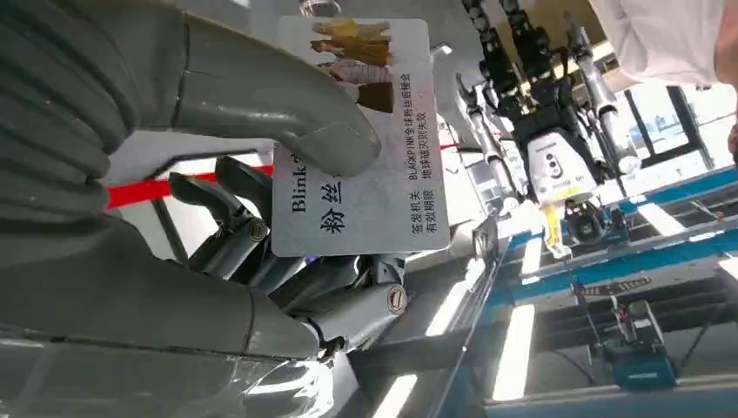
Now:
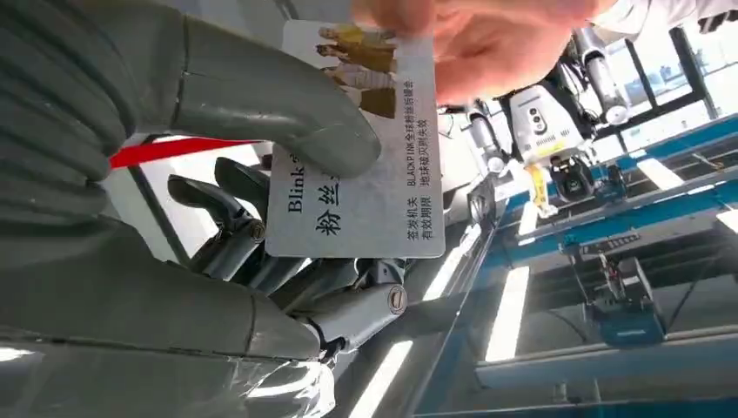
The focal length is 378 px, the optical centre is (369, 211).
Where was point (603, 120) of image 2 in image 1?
[616, 168]
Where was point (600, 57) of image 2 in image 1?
[614, 110]
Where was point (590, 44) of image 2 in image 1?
[604, 98]
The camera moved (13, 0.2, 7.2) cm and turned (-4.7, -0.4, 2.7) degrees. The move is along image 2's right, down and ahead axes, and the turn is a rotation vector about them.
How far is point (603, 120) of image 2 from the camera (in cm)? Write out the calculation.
Match in image 1: (616, 168)
Lens distortion: small
Without the rotation = (616, 168) rotated by (4.7, 0.4, -2.7) degrees = (620, 124)
Parallax in x = 620 − 603 = 17 px
Pixels from centre = 620 − 369 = 251 px
Depth = (focal length × move right − pixels from centre × move ahead) ÷ parallax = (378 × 13 − 251 × 7.2) ÷ 17 = (4914 − 1807.2) ÷ 17 = 3106.8 ÷ 17 = 182.8 cm
